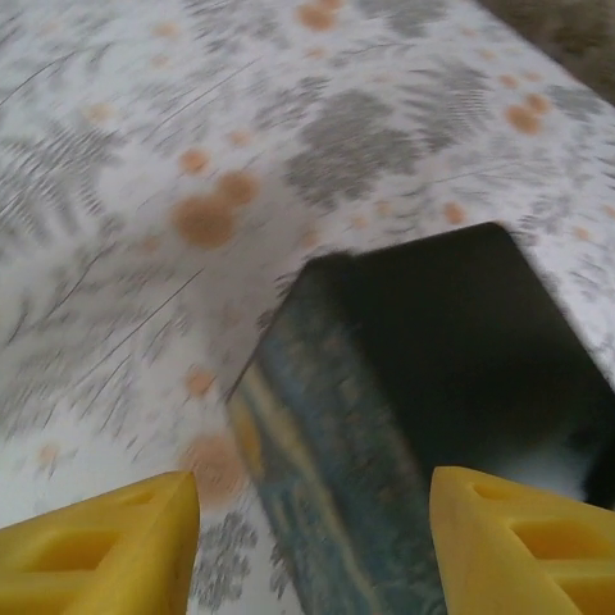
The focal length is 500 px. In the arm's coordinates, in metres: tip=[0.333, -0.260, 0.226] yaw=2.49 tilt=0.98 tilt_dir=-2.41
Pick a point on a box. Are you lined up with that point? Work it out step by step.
Box: at (468, 345)
Going straight down, the gripper lands at: (213, 550)
Offset right in the picture ≈ 0.062 m
Offset up in the picture ≈ 0.051 m
Picture right, in the arm's axes = (cos(yaw), sin(yaw)) = (cos(2.49), sin(2.49)) = (-0.795, 0.606)
Picture up, in the arm's axes = (-sin(yaw), cos(yaw)) = (-0.606, -0.795)
Move = offset right × picture right + offset up × picture up = 0.062 × (-0.795, 0.606) + 0.051 × (-0.606, -0.795) = (-0.080, -0.003) m
Target = tip + move = (0.333, -0.260) + (-0.080, -0.003) = (0.253, -0.263) m
Length of the move = √((-0.080)² + (-0.003)²) = 0.080 m
Lined up (within 0.02 m)? 0.080 ≥ 0.02, so no
